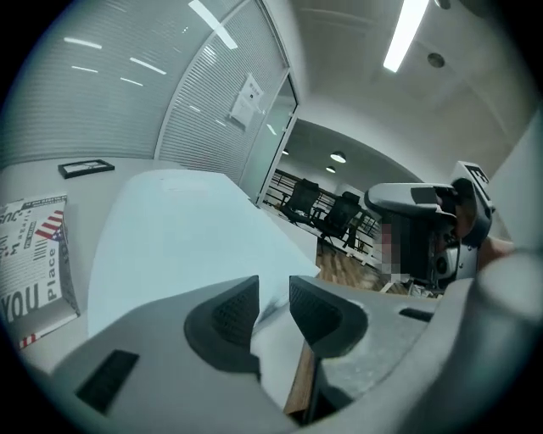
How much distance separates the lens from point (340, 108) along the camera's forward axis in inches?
74.97

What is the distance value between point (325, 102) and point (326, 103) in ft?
0.09

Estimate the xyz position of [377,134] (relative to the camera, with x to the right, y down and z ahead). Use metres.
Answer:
(1.981, -1.534, 1.788)

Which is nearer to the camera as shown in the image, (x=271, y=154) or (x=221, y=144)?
(x=221, y=144)

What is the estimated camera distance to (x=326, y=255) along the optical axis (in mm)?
2042

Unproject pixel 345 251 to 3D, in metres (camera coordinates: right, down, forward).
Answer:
(1.523, 0.771, 2.446)

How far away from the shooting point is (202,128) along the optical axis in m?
0.81

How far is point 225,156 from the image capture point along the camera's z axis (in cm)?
121.0

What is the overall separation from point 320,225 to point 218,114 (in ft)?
6.54

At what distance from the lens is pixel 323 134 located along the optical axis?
3.51m

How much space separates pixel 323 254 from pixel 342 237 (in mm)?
441

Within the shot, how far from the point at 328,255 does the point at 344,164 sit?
3.11 meters

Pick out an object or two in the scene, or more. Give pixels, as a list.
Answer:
- folder (170, 229)

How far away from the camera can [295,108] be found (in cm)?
205.1

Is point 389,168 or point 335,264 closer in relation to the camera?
point 335,264

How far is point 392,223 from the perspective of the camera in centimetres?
11.6

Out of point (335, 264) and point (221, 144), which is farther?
point (335, 264)

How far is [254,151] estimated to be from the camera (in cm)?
168.4
